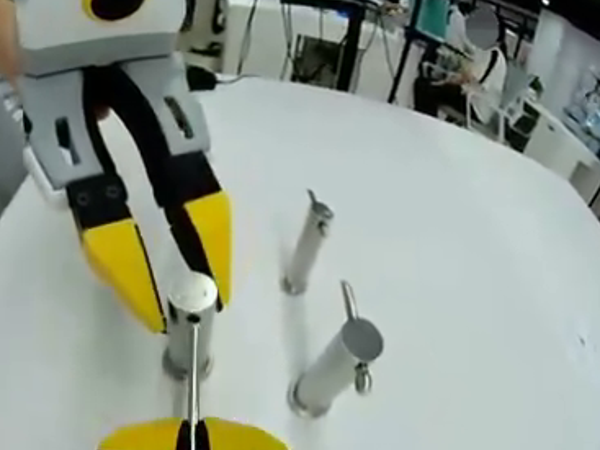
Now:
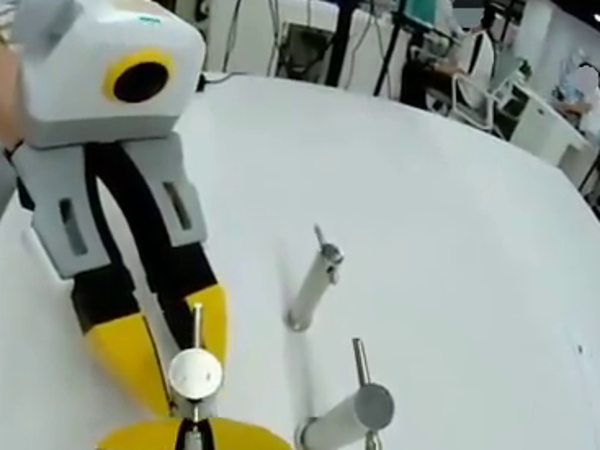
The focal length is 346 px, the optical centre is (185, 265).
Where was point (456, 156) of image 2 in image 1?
[460, 156]
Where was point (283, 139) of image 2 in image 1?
[287, 133]
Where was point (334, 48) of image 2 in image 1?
[343, 59]
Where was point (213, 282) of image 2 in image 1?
moved
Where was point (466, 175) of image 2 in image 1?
[469, 173]
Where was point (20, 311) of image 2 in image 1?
[27, 271]
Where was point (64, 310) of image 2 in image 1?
[70, 270]
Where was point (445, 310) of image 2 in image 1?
[444, 289]
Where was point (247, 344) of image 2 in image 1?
[244, 306]
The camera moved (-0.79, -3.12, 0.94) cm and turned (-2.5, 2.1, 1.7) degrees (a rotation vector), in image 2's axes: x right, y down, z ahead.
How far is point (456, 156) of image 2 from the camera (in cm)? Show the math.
Match in image 1: (460, 156)
Lens distortion: too large to triangulate
Estimated depth ~ 37.7 cm
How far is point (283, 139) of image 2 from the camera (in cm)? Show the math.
Match in image 1: (287, 133)
Lens distortion: too large to triangulate
Estimated depth ~ 34.5 cm
